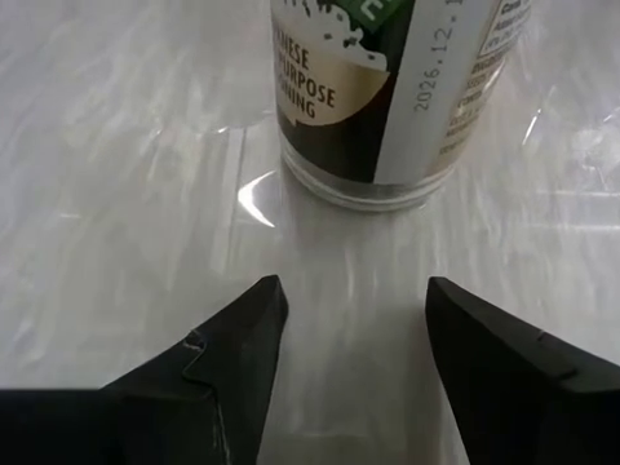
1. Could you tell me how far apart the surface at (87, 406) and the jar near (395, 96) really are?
7.6cm.
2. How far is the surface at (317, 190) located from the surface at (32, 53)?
12.6cm.
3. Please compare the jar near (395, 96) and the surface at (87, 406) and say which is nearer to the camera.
The surface at (87, 406).
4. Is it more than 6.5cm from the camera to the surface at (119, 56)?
Yep.
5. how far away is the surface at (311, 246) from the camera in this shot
12.3cm.
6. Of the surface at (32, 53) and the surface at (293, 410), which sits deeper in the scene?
The surface at (32, 53).
